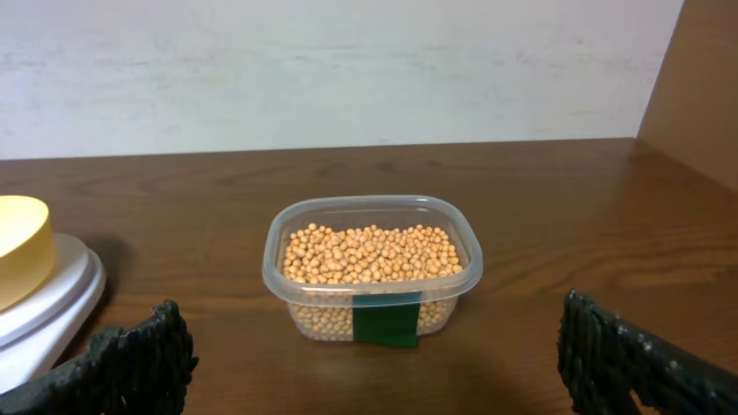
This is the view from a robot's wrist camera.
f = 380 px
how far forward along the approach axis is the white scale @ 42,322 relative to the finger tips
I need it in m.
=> 0.136 metres
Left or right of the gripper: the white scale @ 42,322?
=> Left
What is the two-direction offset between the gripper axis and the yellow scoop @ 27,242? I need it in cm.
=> 24.2 centimetres left / 6.2 centimetres down
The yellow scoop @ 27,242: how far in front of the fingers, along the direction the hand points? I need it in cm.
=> 15.5 centimetres
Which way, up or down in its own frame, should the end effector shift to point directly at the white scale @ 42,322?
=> Down
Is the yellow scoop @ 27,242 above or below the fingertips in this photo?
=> Above
